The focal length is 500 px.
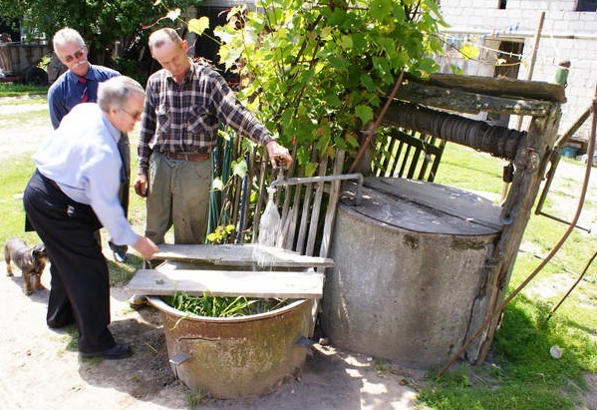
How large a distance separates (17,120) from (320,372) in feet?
30.8

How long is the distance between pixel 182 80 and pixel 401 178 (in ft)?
7.02

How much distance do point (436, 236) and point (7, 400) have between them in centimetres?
283

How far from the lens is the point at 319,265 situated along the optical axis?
338 cm

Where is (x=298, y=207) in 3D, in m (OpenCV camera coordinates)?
(0.00, 0.02, 3.90)

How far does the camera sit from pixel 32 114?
10.7 m

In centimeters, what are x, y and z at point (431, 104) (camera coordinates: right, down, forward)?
(89, -68, 336)

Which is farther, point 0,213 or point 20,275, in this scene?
point 0,213

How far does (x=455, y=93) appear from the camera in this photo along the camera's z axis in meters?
3.25

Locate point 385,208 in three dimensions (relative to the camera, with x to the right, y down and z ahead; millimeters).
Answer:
(629, 29, 3615)

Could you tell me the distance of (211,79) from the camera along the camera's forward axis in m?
3.51

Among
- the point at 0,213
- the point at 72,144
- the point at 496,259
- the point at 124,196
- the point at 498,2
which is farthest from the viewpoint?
the point at 498,2

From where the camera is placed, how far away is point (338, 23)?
322cm

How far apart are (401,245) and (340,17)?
153 cm

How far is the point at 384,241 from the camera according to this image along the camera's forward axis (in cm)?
336

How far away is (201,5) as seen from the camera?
51.9ft

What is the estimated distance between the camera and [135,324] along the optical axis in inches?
149

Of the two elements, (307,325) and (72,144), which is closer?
(72,144)

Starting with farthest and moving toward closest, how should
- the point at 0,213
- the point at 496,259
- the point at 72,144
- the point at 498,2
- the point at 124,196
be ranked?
the point at 498,2 > the point at 0,213 > the point at 124,196 > the point at 496,259 > the point at 72,144

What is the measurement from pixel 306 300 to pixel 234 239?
1510mm

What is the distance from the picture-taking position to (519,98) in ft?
10.1

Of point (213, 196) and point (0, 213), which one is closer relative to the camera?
point (213, 196)

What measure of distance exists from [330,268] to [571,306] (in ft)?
7.62
